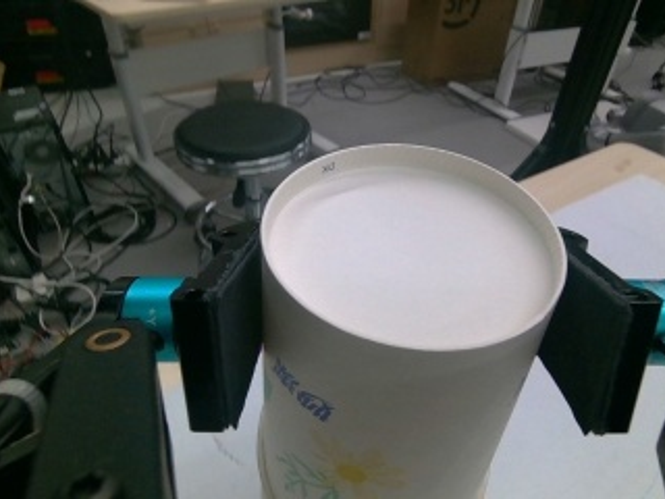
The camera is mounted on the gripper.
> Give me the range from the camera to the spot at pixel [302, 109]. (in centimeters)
217.8 centimeters
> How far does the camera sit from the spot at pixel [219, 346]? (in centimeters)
7.7 centimeters
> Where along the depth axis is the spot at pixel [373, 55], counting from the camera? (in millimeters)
2668 millimeters
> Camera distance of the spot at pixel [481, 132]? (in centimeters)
204.5 centimeters
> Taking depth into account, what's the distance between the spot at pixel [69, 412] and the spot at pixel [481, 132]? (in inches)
86.2 inches
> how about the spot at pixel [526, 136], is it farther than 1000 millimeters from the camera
yep
